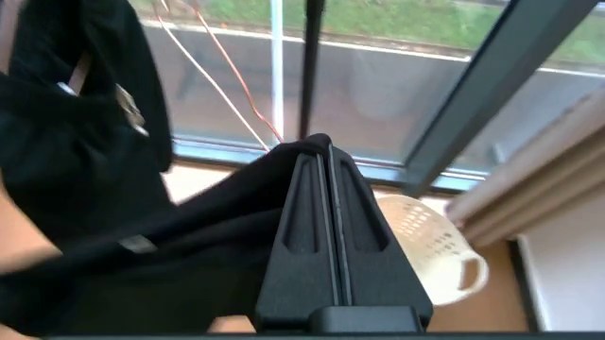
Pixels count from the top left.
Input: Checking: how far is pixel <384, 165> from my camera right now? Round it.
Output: It's roughly 56 inches from the lens.
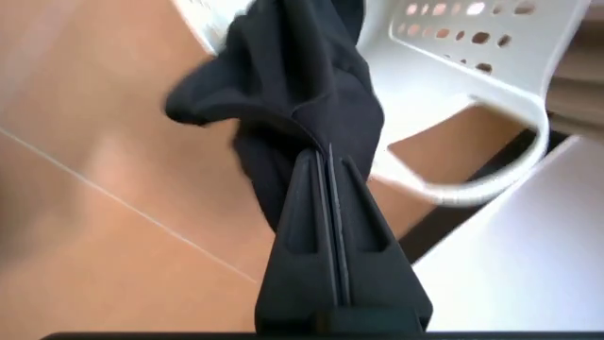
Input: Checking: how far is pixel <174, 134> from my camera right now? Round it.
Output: It's roughly 22 inches from the lens.
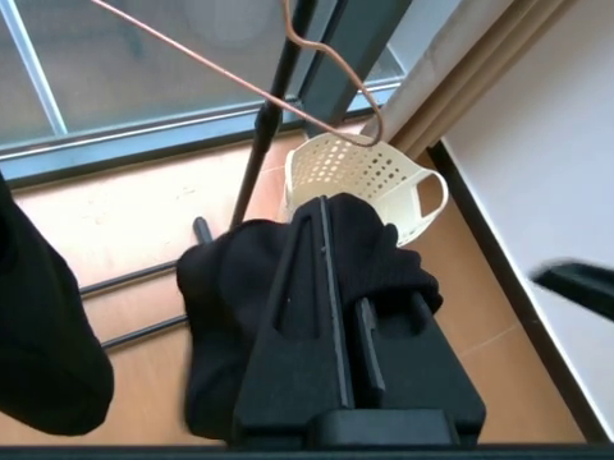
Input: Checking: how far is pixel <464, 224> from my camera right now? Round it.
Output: It's roughly 57 inches from the lens.
